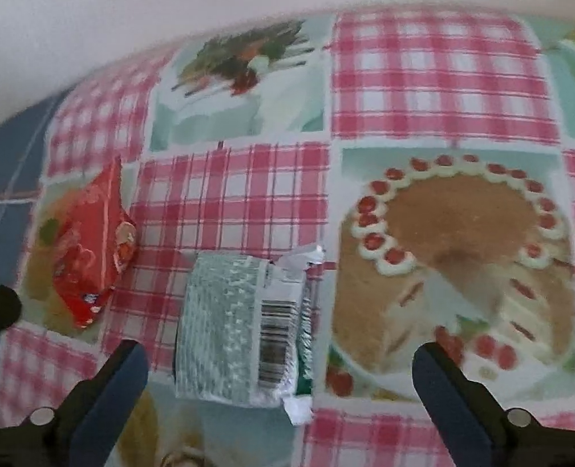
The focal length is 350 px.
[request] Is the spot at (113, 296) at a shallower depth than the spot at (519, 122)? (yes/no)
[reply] no
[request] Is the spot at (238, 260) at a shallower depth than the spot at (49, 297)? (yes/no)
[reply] yes
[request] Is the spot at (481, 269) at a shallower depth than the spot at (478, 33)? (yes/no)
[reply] yes
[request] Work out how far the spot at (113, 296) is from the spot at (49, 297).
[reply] 6.6 centimetres
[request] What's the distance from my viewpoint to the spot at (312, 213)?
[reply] 16.2 centimetres
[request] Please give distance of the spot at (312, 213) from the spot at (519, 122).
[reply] 11.6 centimetres
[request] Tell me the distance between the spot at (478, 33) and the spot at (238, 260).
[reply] 18.1 centimetres
